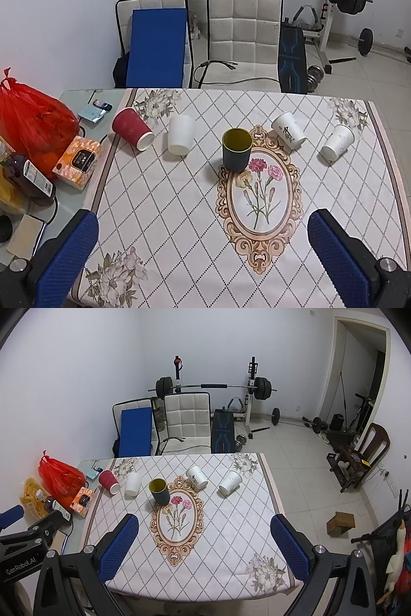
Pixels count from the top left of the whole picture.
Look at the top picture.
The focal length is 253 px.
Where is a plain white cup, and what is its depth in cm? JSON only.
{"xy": [181, 135], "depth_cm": 64.8}
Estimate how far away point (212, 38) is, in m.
1.303
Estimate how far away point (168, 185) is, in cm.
61.2
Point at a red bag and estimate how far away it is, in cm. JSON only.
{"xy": [31, 122], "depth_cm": 56.2}
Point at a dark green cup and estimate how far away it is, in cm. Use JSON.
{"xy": [236, 148], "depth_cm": 60.5}
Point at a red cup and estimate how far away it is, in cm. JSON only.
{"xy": [132, 128], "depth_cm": 65.2}
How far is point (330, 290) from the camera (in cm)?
42.1
